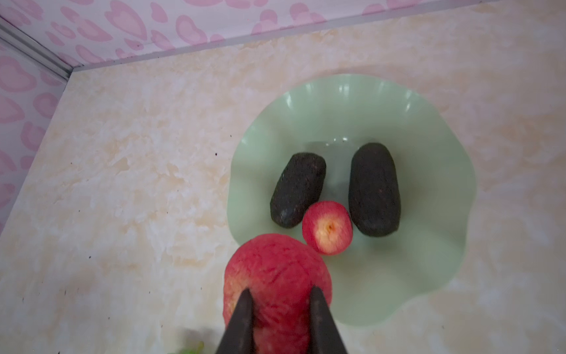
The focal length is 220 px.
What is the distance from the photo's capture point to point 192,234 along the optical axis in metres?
0.308

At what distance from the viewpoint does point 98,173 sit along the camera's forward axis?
39.5 cm

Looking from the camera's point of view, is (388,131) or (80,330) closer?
(388,131)

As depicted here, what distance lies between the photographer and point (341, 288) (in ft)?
0.668

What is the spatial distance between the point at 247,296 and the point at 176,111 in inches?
14.86

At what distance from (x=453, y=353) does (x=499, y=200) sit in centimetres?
14.2

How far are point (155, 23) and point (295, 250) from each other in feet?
1.668

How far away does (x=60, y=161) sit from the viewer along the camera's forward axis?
0.436 m

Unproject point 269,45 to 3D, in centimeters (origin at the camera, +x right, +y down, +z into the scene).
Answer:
(-2.3, -20.7, 37.0)

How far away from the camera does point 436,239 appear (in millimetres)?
188

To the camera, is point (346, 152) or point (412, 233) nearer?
point (412, 233)

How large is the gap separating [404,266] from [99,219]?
44.5 cm

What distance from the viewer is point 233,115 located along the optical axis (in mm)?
349

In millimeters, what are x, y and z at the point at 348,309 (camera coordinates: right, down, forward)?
(54, 103, 185)

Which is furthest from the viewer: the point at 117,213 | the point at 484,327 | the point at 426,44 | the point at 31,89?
the point at 31,89

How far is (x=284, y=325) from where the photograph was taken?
78 mm

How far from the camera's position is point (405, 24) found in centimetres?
31.1

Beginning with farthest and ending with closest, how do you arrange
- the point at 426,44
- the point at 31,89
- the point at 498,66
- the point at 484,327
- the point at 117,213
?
the point at 31,89 → the point at 117,213 → the point at 426,44 → the point at 498,66 → the point at 484,327

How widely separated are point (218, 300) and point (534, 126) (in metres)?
0.393

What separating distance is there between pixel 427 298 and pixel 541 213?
12.9 cm

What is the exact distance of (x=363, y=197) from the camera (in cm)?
21.3

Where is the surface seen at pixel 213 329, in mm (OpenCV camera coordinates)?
(-83, 170, 264)

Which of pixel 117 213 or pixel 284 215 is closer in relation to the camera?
pixel 284 215
